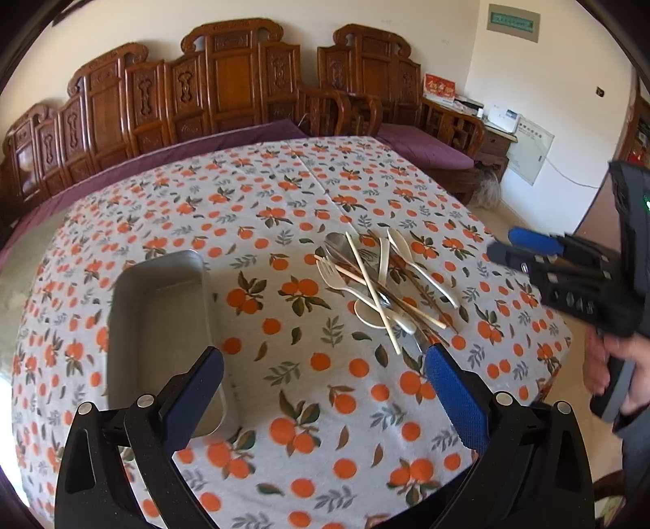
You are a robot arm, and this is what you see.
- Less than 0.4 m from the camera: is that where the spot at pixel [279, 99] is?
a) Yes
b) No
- b) No
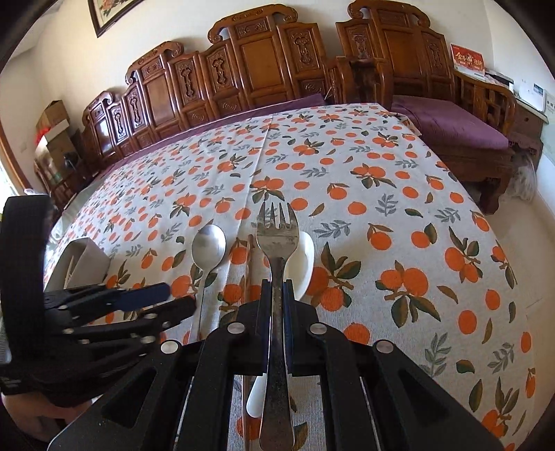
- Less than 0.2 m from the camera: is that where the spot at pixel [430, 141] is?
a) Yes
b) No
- b) No
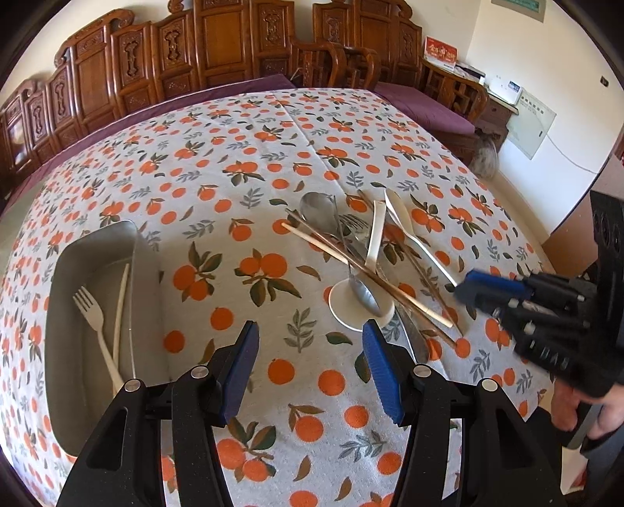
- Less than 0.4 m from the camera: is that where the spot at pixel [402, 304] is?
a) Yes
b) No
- a) Yes
